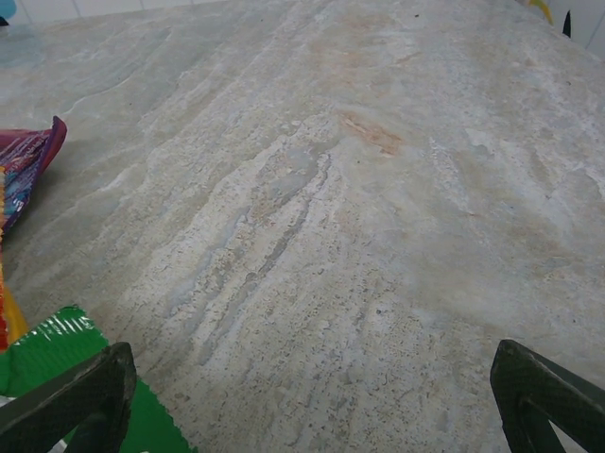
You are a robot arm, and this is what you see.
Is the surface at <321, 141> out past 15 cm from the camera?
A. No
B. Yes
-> B
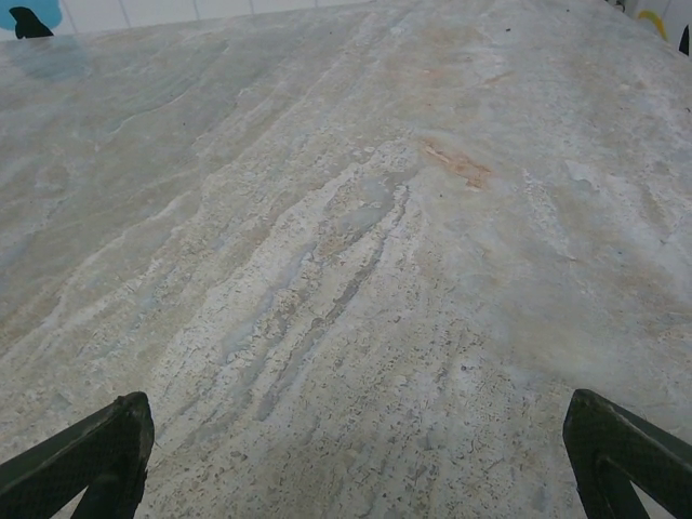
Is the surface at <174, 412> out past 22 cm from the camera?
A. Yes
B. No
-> B
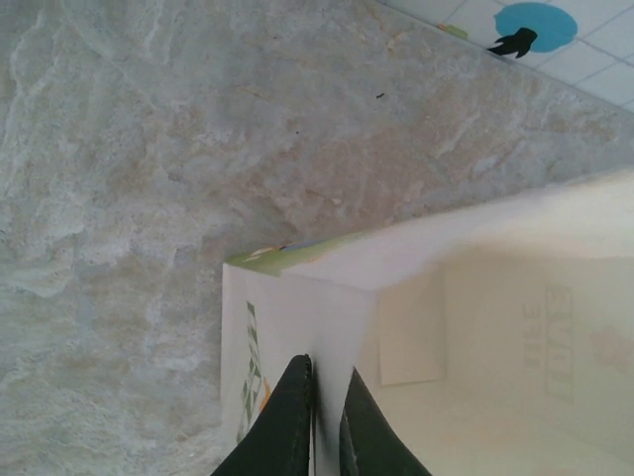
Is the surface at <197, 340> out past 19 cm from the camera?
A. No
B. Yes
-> B
